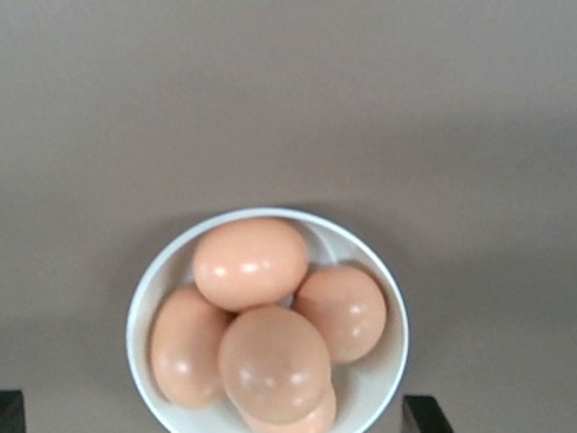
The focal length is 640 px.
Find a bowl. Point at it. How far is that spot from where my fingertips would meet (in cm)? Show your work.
Where the fingertips would meet: at (218, 408), depth ≈ 16.4 cm
Bowl: at (214, 430), depth ≈ 28.7 cm
Ahead = object depth − fingertip depth = 28.7 − 16.4 = 12.3 cm
Right of the fingertips ≈ -1.0 cm
Down from the fingertips ≈ 5.5 cm
Total distance = √(ahead² + right² + down²) = √(12.3² + (-1.0)² + 5.5²) = 13.5 cm
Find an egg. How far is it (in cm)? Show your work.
Location: (251, 262)
Opposite edges: (195, 276), (306, 249)
Size in the image = √((306 − 195)² + (276 − 249)²) = 114 px
Real size ≈ 4.9 cm
Depth = focal length × real size / size in the image = 640 × 4.9 / 114 = 27.5 cm
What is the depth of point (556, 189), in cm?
30.7
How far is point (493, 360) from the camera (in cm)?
32.4
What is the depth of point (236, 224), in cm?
27.0
